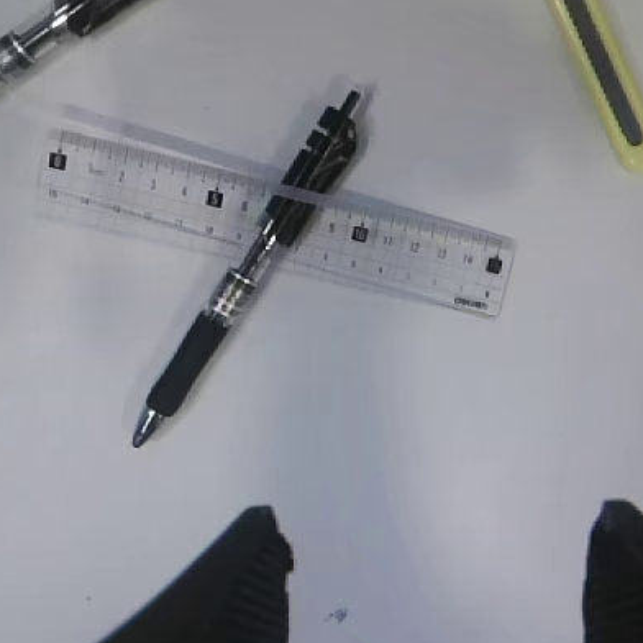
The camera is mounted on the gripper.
Operator: does the gripper need to shift left to line up with the ruler
Robot: Yes
Operator: how far left right up down to get on the pen at pixel [77, 23]
Measure in cm. Positive means left and down.
Robot: [+11.4, -6.3]
Operator: Compute the distance along the gripper's forward axis from the finger tips to the ruler. Measure in cm.
Robot: 17.2
